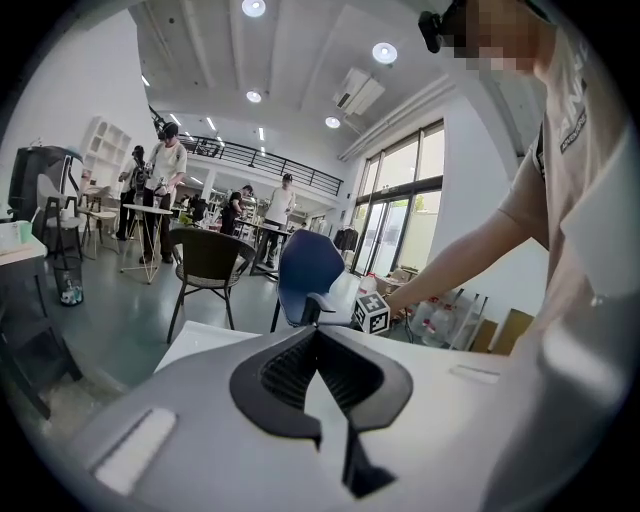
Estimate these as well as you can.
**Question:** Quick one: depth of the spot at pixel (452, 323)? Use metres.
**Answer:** 1.30

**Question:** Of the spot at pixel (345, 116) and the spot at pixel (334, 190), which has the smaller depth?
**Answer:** spot at pixel (345, 116)

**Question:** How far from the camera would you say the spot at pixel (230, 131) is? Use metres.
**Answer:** 4.73

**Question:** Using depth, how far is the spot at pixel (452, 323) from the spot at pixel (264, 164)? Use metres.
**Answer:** 6.98

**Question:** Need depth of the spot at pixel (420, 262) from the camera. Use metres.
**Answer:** 2.80

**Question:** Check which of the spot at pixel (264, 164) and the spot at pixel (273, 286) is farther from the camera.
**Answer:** spot at pixel (264, 164)

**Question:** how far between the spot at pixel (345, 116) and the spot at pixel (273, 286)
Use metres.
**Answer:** 5.76

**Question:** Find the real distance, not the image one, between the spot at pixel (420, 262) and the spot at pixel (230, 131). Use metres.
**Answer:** 8.07

